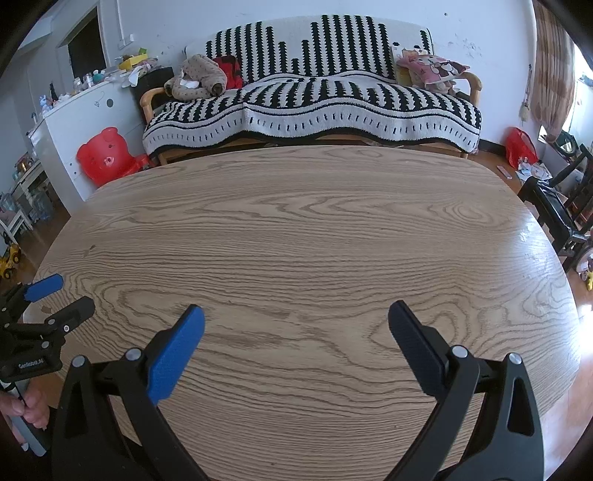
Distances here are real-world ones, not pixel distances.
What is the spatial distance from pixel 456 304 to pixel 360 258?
0.412ft

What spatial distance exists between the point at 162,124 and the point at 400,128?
1.088m

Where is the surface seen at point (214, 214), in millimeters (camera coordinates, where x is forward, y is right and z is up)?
(329, -126, 42)

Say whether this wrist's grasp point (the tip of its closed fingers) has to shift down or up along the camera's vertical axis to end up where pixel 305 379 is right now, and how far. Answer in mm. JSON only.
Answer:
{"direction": "down", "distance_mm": 81}

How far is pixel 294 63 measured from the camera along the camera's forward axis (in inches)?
40.46

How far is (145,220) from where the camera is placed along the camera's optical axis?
1.136ft

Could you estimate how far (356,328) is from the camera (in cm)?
19.7

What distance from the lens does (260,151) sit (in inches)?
18.13

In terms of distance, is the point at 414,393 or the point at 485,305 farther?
the point at 485,305

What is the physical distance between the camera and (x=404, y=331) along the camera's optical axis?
8.4 cm

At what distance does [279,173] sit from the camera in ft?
1.274

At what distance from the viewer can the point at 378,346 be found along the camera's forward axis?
18.2cm

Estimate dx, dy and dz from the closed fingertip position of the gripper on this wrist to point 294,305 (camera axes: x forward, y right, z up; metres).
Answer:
(0.091, -0.004, -0.026)

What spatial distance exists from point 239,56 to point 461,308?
1.576 metres

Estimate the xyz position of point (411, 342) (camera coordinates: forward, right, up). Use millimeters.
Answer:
(77, 46, -40)

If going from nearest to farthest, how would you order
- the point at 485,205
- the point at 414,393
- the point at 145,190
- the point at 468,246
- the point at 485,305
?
the point at 414,393 < the point at 485,305 < the point at 468,246 < the point at 485,205 < the point at 145,190

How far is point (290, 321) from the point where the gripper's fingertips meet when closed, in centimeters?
8.9

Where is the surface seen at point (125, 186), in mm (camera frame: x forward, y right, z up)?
(464, -459, 149)

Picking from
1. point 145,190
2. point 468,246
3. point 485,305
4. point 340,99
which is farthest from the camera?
point 340,99

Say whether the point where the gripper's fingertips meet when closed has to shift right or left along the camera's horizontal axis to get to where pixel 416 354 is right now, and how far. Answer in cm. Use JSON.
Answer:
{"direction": "right", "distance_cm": 4.5}

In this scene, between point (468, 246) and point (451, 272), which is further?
point (468, 246)

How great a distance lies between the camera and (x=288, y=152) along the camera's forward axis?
17.24 inches

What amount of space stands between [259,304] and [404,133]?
889mm

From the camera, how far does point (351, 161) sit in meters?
0.396

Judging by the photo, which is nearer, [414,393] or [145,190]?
[414,393]

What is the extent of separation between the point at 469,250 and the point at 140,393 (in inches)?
13.29

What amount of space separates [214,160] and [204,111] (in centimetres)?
59.4
